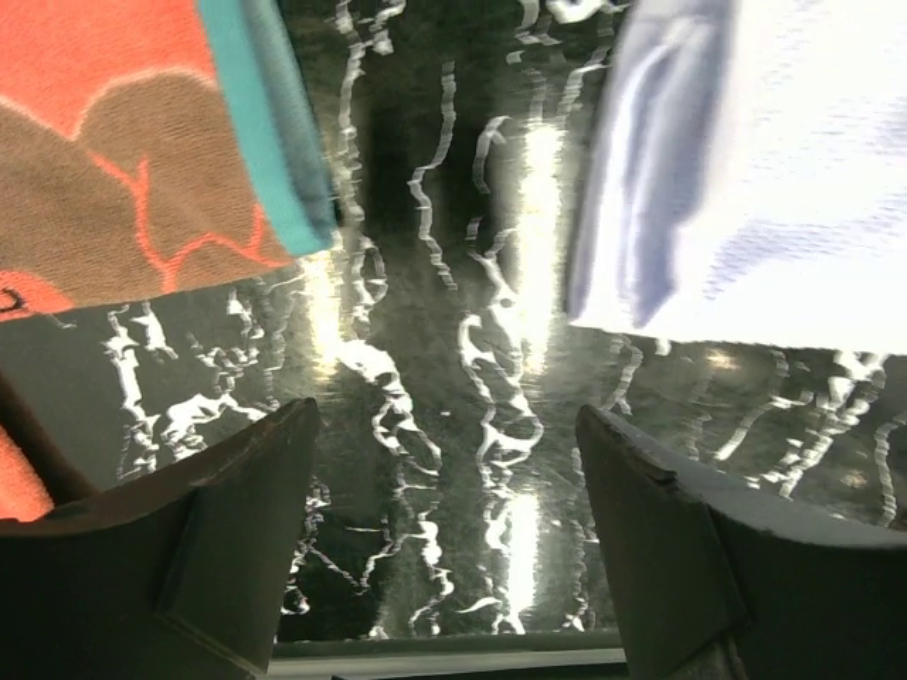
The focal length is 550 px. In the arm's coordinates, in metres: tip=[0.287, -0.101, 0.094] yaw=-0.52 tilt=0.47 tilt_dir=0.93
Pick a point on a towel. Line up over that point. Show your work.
Towel: at (744, 206)
Spot straight below the gripper: (438, 311)
Gap right in the picture ≈ 0.109 m
Gap up in the picture ≈ 0.046 m
Picture right, in the arm's axes = (cos(yaw), sin(yaw)) = (cos(-0.52), sin(-0.52)) = (0.868, -0.497)
Picture up, in the arm's axes = (-sin(yaw), cos(yaw)) = (0.497, 0.868)
Move = gap right × picture right + gap up × picture up = 0.109 × (0.868, -0.497) + 0.046 × (0.497, 0.868) = (0.117, -0.014) m
New position = tip + move = (0.287, -0.101) + (0.117, -0.014) = (0.404, -0.115) m
Length of the move = √(0.117² + (-0.014)²) = 0.118 m
Lined up already (within 0.02 m)? 0.118 ≥ 0.02, so no
